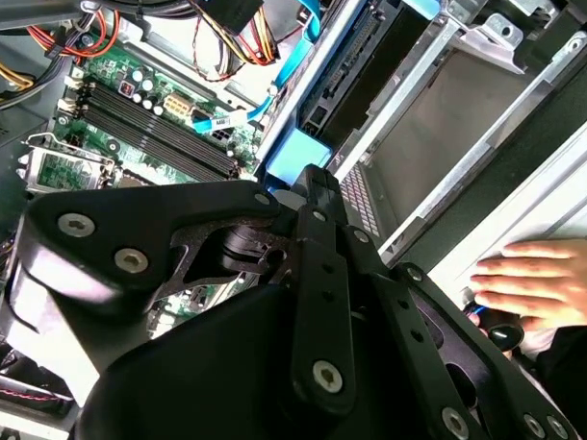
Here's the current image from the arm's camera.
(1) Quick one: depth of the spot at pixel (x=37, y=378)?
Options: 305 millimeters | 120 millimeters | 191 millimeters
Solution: 305 millimeters
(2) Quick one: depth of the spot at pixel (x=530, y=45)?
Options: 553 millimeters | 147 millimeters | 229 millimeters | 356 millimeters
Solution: 147 millimeters
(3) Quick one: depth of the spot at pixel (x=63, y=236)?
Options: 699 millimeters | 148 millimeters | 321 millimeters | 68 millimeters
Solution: 68 millimeters
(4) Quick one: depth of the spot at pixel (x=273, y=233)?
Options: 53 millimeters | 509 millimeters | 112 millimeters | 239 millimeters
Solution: 112 millimeters
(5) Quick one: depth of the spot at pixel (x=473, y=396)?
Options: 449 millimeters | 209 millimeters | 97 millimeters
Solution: 97 millimeters
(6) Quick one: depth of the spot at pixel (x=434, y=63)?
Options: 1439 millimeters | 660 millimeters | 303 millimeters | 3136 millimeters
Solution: 303 millimeters
